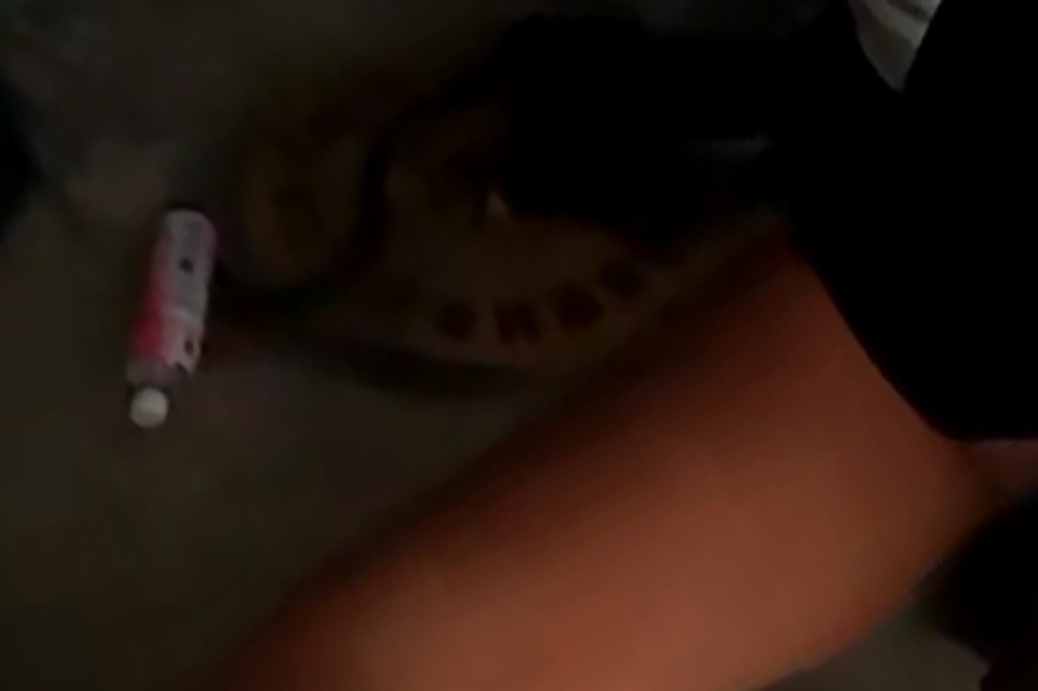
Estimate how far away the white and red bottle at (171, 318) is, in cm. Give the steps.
Opposite edges: (190, 209), (149, 428)
Physical span ≈ 21.0 cm
Span in pixels = √((190 - 149)² + (428 - 209)²) = 223 px
Focal length ≈ 1570 px
Depth = focal length · physical span / span in pixels = 1570 · 21.0 / 223 = 147.8 cm
